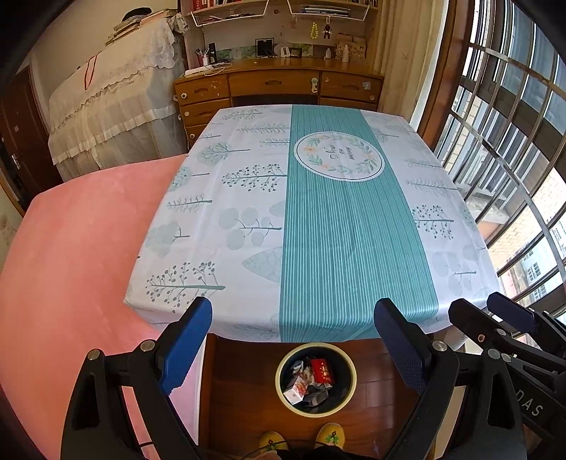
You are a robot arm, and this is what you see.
Can you tell me which is farther away, pixel 440,116 or pixel 247,128?

pixel 440,116

Which object has the greater depth, pixel 308,200 or pixel 253,284?

pixel 308,200

Compute the depth of pixel 273,160 in camera coordinates. (in cm)

44.4

So how far away from us is pixel 312,384 in this picture? (in cm)

65.8

From the camera, how far is pixel 244,156? (in cm)

45.5

Please give distance of pixel 308,200 from pixel 247,128. (in cm)

32.7

